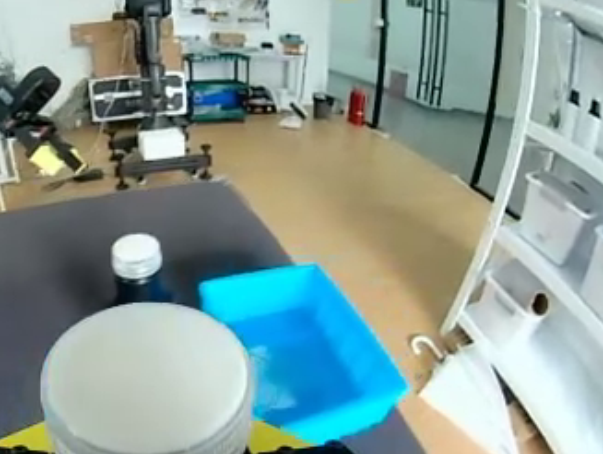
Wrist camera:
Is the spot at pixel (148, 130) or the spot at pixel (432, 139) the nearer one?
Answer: The spot at pixel (148, 130)
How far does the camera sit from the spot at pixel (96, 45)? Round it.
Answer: ~11 feet
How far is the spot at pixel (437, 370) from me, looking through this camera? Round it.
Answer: ~5 feet
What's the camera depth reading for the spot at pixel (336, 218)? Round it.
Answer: ~8 feet
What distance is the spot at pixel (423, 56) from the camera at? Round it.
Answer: ~12 feet
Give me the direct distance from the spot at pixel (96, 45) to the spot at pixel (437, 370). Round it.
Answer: ~13 feet
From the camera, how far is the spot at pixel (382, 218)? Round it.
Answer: ~9 feet
